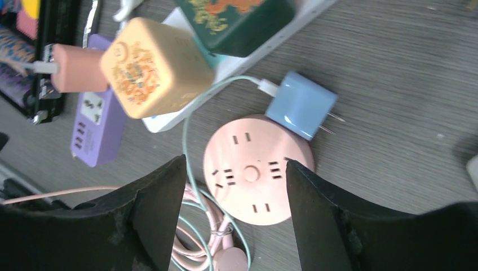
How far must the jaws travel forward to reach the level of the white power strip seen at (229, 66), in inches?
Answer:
3.8in
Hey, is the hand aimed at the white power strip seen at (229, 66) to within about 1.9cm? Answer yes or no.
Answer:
yes
